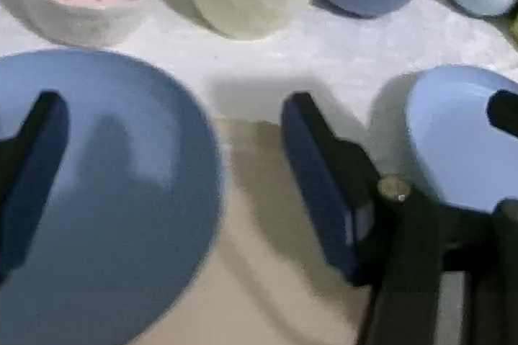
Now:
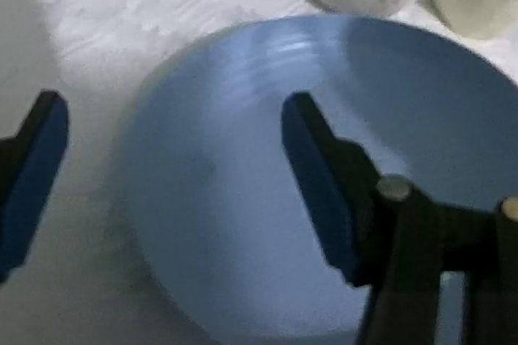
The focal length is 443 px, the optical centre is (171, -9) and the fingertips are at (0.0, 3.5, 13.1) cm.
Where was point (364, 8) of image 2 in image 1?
[82, 39]
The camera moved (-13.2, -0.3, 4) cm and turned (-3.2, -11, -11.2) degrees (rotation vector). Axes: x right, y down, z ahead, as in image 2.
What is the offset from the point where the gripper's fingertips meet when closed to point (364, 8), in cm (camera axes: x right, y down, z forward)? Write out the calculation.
Match in image 1: (82, 39)
Lens distortion: too large to triangulate
Depth by eye ≈ 27.1 cm
Right of the camera ≈ 12.7 cm
Down from the camera ≈ 1.1 cm
Offset = (right, down, depth) - fingertips = (12.7, 1.1, 27.1) - (0.0, 3.5, 13.1) = (12.7, -2.4, 14.0) cm
Is that point where the fingertips would close? no
